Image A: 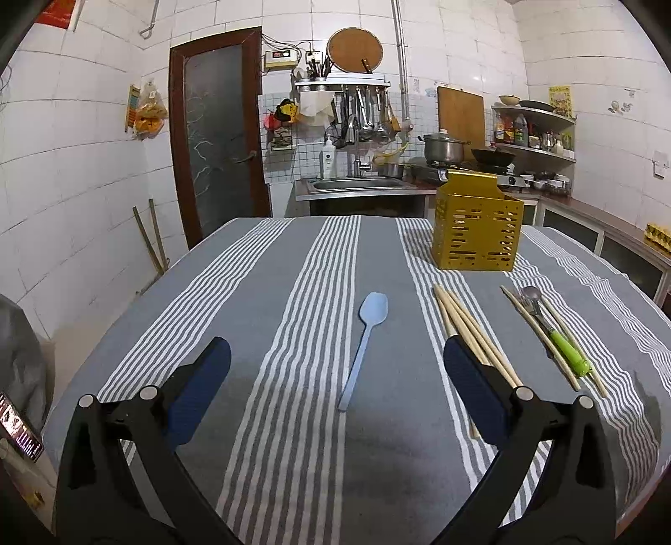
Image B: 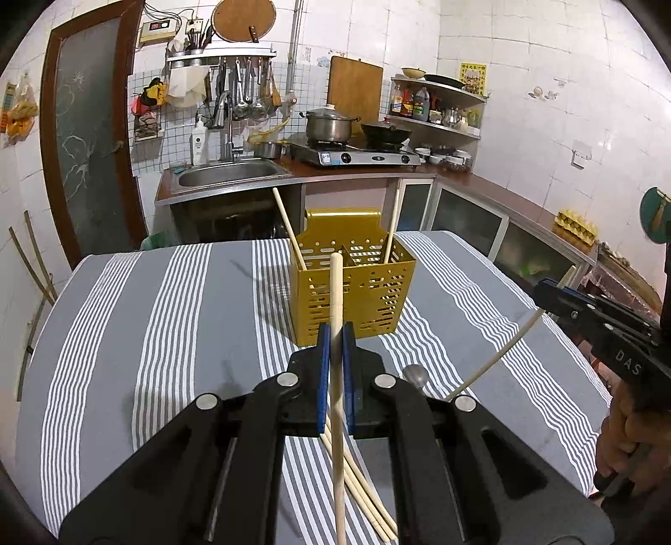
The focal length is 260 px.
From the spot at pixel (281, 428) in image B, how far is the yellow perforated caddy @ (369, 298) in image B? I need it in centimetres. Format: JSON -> {"value_cm": 27.0}
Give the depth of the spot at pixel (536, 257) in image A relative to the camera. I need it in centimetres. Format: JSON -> {"value_cm": 43.2}
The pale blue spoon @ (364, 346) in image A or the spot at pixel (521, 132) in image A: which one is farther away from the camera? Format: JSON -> {"value": "spot at pixel (521, 132) in image A"}
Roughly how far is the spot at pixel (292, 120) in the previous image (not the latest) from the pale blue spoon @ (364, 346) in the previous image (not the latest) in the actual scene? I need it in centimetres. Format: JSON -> {"value_cm": 146.2}
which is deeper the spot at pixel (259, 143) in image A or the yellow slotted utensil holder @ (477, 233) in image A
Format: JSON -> {"value": "spot at pixel (259, 143) in image A"}
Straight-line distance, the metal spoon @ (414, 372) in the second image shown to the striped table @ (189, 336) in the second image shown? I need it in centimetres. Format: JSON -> {"value_cm": 32.2}
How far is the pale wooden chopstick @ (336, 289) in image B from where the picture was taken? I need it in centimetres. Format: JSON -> {"value_cm": 12.9}
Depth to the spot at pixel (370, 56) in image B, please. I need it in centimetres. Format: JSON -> {"value_cm": 136.2}
